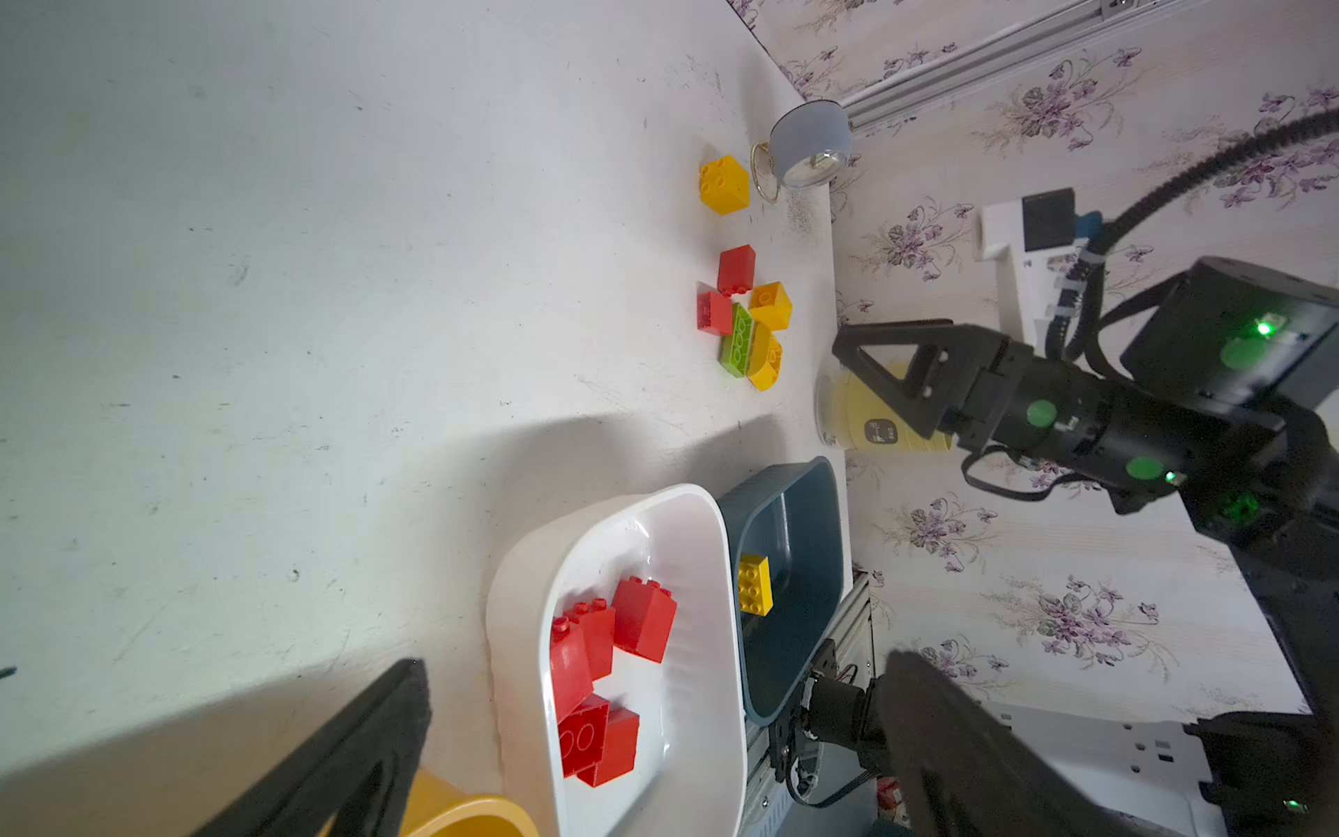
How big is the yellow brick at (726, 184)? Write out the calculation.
Real span ≈ 5.2 cm
Edge pixels: (699, 193), (749, 177)
Span in the image = sqrt((749 - 699)^2 + (193 - 177)^2) = 52 px
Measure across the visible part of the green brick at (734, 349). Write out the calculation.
Real span ≈ 6.7 cm
Edge pixels: (730, 373), (743, 307)
Span in the image = sqrt((743 - 730)^2 + (373 - 307)^2) = 67 px
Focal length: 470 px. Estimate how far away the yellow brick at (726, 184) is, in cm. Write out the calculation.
Distance from the camera = focal length * real span / span in the image = 470 * 5.2 / 52 = 47.0 cm
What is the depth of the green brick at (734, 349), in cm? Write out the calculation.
Distance from the camera = focal length * real span / span in the image = 470 * 6.7 / 67 = 47.0 cm
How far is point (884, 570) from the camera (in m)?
0.84
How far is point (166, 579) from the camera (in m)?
0.16
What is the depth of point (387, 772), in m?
0.08
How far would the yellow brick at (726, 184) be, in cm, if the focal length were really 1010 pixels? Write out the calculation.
Distance from the camera = focal length * real span / span in the image = 1010 * 5.2 / 52 = 101.0 cm
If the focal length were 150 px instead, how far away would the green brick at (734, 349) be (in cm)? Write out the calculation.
Distance from the camera = focal length * real span / span in the image = 150 * 6.7 / 67 = 15.0 cm
